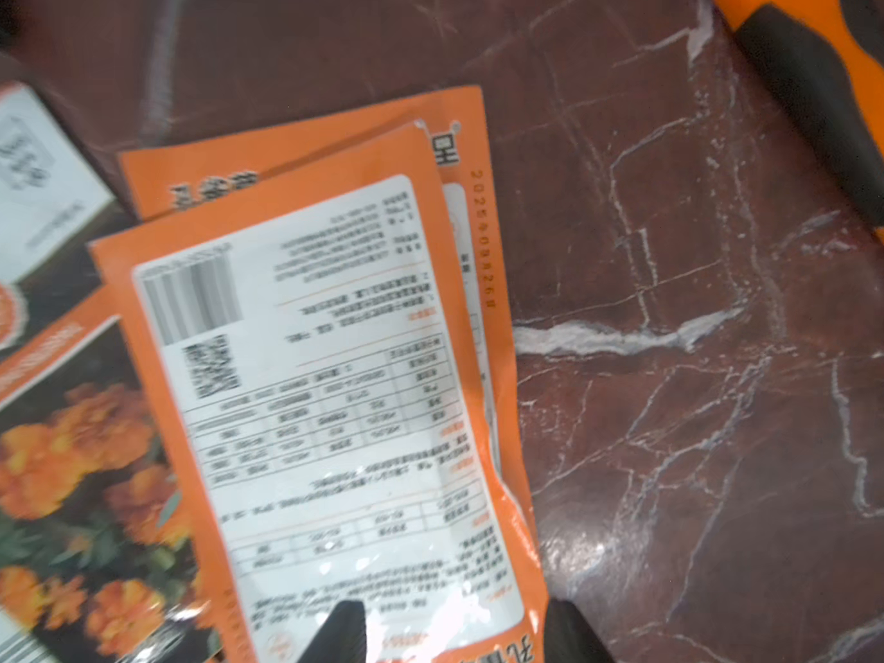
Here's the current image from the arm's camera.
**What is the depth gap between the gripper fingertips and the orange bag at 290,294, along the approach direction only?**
7.2 cm

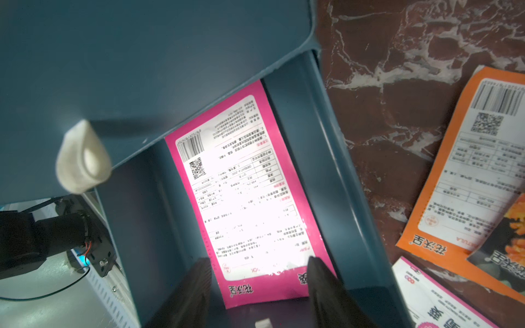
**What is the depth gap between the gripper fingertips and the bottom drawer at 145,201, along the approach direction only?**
7.6 cm

